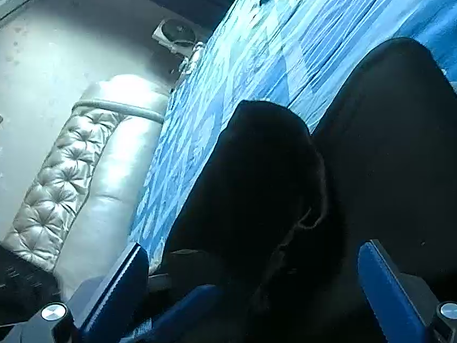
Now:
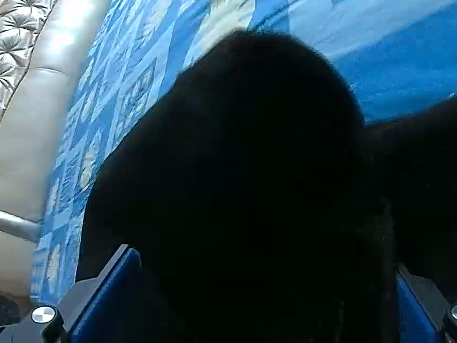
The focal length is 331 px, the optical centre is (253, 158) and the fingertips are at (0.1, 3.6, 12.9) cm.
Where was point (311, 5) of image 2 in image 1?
[301, 99]
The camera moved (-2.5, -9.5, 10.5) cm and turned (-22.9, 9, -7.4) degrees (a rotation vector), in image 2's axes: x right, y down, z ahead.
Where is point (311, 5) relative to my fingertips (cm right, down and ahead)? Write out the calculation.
In image 1: (301, 99)
Lens distortion: too large to triangulate
Depth by eye ≈ 22.7 cm
Right of the camera ≈ 4.3 cm
Down from the camera ≈ -11.5 cm
Offset = (right, down, depth) − fingertips = (4.3, -11.5, 22.7) − (0.1, 3.6, 12.9) = (4.2, -15.1, 9.8) cm
If I closed now, would that point be between the fingertips? no
